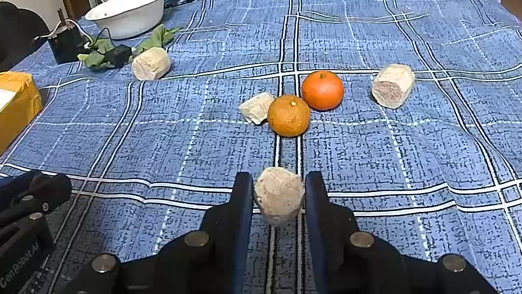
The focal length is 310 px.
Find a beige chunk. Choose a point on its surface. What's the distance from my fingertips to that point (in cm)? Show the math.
Where the fingertips would meet: at (278, 189), depth ~ 12.9 cm
Beige chunk: at (279, 195), depth ~ 11.6 cm
Forward = object depth - fingertip depth = 11.6 - 12.9 = -1.3 cm
Right of the fingertips ~ 0.0 cm
Down from the fingertips ~ -0.1 cm
Distance = sqrt(forward**2 + right**2 + down**2) = sqrt((-1.3)**2 + 0.0**2 + (-0.1)**2) = 1.3 cm
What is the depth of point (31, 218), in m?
0.098
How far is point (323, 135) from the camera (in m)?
0.229
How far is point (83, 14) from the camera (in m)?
1.274
